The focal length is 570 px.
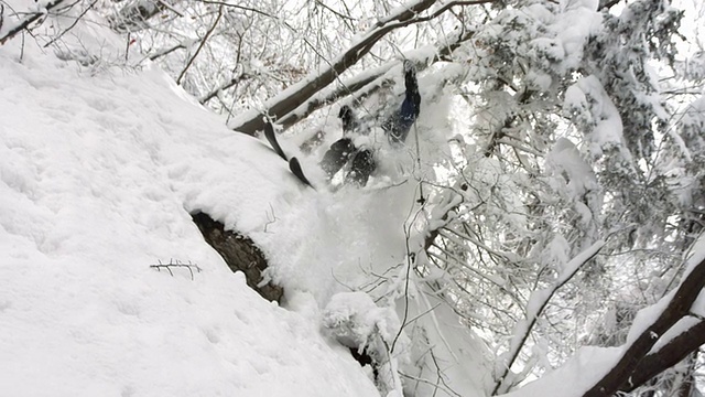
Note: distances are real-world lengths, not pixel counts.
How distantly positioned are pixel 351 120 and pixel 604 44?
268 centimetres

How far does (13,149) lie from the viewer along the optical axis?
349cm

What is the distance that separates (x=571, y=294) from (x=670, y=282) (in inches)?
39.4

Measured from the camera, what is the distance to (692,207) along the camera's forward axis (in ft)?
18.8

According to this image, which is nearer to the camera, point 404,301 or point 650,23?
point 650,23

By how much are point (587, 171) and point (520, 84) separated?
1312 mm

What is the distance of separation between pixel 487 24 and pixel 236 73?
14.3 feet

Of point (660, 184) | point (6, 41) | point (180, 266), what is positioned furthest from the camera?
point (660, 184)

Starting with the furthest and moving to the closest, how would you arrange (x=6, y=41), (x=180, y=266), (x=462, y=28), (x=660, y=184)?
1. (x=462, y=28)
2. (x=660, y=184)
3. (x=6, y=41)
4. (x=180, y=266)

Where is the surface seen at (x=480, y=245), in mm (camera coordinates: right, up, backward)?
(1483, -541, -6609)

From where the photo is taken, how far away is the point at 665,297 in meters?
4.11

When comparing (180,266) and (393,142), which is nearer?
(180,266)

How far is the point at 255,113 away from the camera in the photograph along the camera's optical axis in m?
6.65

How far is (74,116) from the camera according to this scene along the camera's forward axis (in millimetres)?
4379

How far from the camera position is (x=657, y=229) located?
234 inches

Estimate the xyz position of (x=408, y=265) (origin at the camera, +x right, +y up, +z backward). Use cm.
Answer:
(52, -62, -534)

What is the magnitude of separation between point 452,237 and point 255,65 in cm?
383

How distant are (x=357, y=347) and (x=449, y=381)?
1.37 m

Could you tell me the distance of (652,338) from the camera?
405cm

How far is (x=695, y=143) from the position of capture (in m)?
5.55

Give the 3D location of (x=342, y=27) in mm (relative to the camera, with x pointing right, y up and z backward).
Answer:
(-130, 2127, -7102)

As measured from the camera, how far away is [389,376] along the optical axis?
4.55 meters

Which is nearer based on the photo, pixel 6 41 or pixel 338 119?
pixel 6 41
